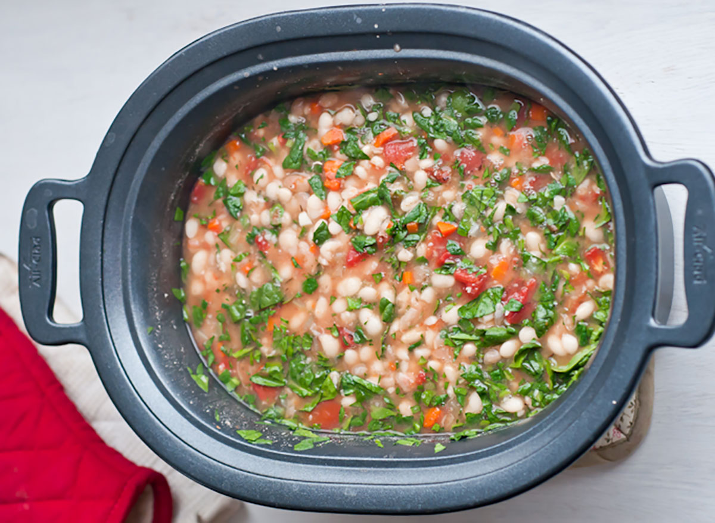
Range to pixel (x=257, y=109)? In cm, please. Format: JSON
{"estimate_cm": 64.6}
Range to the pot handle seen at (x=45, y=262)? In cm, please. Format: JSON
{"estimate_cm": 57.8}
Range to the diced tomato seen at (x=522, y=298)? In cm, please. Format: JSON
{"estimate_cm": 59.7}
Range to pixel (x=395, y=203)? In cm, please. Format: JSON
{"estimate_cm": 62.0}
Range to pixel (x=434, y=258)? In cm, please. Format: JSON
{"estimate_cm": 61.5}
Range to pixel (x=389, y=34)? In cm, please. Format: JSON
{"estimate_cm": 57.0}
